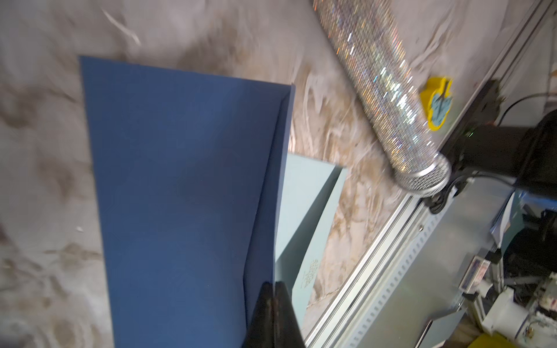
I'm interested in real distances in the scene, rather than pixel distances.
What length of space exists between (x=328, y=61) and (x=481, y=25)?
25.0 cm

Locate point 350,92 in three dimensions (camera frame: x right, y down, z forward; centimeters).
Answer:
(7.1, -7.7, 18.2)

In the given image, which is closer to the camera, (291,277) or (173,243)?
(173,243)

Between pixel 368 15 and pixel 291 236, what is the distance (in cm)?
17.4

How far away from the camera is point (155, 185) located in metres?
0.12

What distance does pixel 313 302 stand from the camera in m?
0.24

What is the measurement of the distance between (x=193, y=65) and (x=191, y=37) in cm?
1.4

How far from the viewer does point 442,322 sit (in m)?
0.51

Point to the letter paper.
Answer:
(181,181)

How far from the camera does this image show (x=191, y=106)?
114 millimetres

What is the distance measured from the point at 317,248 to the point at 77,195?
0.20 m

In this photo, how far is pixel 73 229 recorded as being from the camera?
11.5cm

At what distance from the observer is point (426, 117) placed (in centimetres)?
22.6

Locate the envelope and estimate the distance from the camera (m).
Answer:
(301,205), 0.191 m

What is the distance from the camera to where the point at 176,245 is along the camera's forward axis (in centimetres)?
13.4

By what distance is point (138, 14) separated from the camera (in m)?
0.10

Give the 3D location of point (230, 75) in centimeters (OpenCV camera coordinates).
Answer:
(-3.0, -6.7, 13.2)

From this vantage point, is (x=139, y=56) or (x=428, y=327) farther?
(x=428, y=327)

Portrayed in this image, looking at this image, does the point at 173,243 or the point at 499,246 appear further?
the point at 499,246
